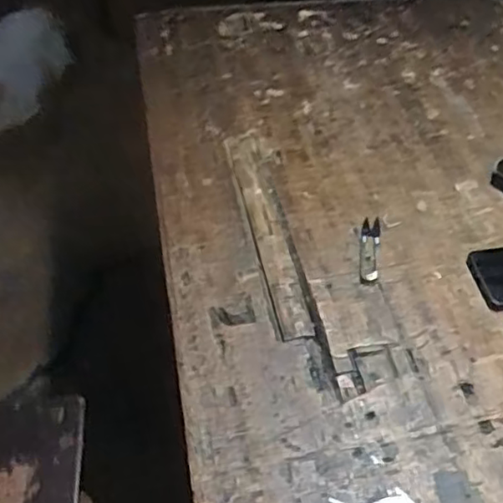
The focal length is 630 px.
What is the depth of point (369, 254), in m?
0.680
